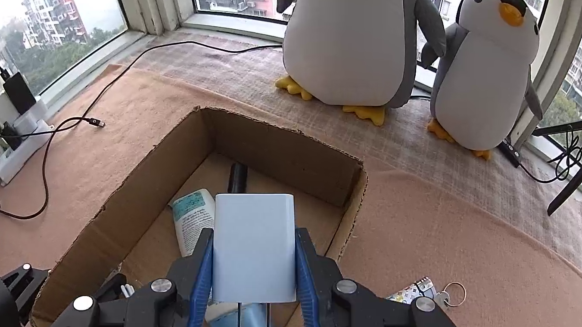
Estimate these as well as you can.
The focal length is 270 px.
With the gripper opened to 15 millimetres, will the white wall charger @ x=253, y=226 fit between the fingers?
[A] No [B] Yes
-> A
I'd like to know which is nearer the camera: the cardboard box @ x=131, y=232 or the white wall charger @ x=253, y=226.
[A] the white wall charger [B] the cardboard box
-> A
